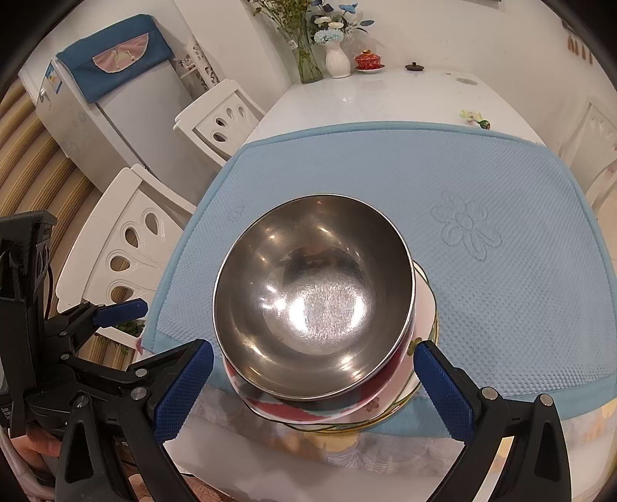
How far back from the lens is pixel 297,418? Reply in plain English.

It's about 11.0cm away.

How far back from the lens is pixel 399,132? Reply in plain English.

Approximately 35.2cm.

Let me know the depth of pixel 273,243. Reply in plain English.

It's roughly 15.1cm from the lens.

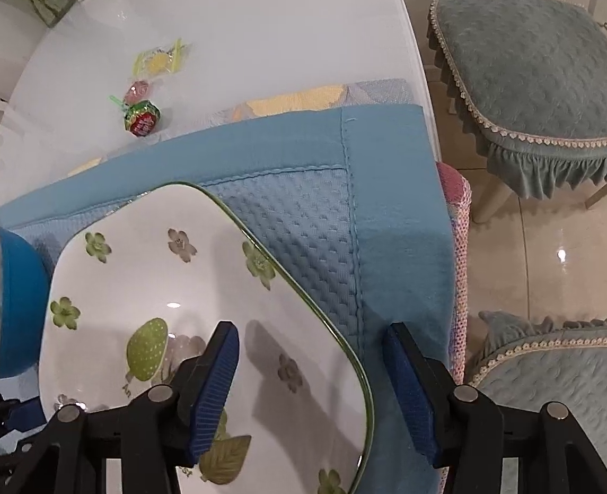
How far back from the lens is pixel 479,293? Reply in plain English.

It's about 71.3cm away.

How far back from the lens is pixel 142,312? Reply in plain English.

Approximately 13.9cm.

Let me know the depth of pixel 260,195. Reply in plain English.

It's roughly 13.6cm from the lens.

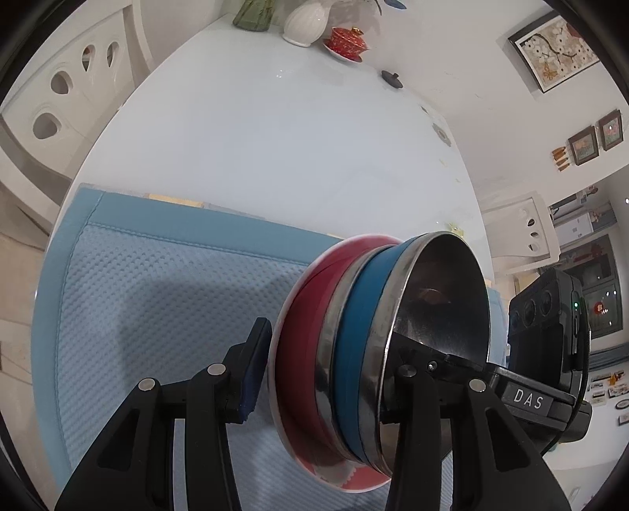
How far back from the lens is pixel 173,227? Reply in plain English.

It's about 16.4cm away.

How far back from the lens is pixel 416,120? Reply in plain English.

Approximately 47.4cm.

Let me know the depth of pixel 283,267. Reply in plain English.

It's roughly 19.9cm from the lens.

